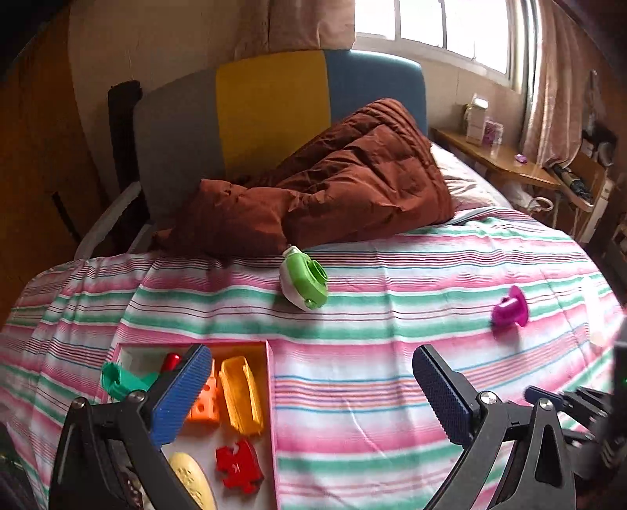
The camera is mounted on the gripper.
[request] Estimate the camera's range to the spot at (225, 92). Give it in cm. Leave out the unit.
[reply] 60.0
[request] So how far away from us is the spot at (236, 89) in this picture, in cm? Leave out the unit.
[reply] 59.8
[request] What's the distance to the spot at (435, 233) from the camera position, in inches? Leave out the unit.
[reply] 14.3
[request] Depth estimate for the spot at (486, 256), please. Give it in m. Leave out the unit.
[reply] 0.322
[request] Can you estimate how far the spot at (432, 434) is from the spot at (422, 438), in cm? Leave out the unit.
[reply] 1.1
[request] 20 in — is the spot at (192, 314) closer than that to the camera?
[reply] yep
